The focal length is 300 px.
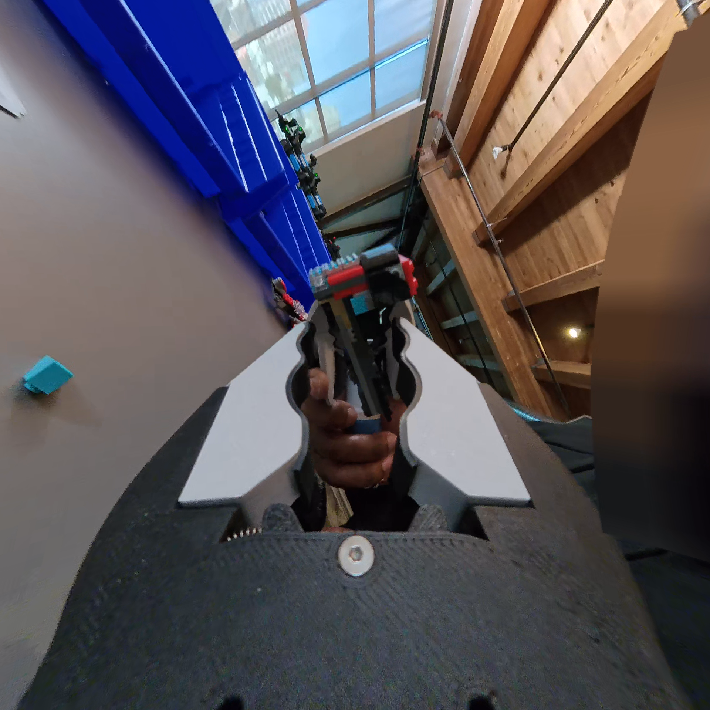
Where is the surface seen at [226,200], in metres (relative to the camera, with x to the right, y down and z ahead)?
(-0.167, -0.202, 0.389)

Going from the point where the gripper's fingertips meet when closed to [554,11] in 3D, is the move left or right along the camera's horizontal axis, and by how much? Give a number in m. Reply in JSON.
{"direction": "right", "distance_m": 1.693}

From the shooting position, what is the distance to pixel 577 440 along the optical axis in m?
0.315

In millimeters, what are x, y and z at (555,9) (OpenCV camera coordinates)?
(1698, -2930, 2525)

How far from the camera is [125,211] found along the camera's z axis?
206 millimetres

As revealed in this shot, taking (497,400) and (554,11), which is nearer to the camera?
(497,400)

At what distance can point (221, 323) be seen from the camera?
27.2 cm

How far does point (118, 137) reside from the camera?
0.237m

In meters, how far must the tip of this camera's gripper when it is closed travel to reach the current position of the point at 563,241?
4.354

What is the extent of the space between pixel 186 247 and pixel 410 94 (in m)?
4.894

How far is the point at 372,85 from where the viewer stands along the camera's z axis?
135.81 inches

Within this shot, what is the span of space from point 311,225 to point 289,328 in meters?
0.266

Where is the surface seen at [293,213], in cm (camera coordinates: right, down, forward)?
(-13.3, -30.2, 63.8)

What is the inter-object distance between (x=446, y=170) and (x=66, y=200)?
5.848m

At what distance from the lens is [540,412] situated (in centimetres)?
471.1

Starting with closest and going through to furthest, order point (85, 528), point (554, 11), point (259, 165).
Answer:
point (85, 528) < point (259, 165) < point (554, 11)

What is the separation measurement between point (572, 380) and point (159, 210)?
4716mm

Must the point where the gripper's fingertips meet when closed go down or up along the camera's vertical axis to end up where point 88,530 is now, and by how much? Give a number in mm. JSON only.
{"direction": "down", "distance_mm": 79}

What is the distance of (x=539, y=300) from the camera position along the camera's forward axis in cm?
391.5

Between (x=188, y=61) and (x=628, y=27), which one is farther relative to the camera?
(x=628, y=27)

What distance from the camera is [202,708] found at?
0.120 feet

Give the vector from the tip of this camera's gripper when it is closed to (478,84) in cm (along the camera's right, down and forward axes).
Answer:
(138.5, -301.2, 318.3)

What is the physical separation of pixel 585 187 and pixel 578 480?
12.559 ft

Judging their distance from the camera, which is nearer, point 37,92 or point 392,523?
point 37,92

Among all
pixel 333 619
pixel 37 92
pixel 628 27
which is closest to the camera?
pixel 333 619

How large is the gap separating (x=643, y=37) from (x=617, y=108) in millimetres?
426

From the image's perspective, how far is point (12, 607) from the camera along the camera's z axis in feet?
0.271
